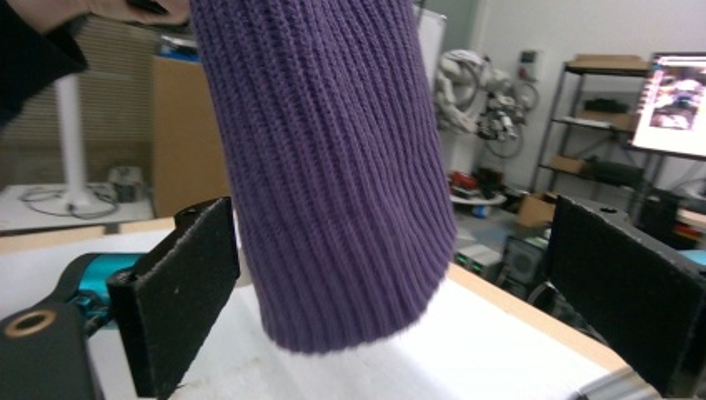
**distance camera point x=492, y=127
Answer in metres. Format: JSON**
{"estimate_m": 2.891}

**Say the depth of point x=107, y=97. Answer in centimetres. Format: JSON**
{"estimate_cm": 211.5}

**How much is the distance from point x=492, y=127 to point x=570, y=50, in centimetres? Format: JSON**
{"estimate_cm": 90.0}

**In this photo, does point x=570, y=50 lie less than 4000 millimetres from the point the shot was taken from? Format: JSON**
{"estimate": true}

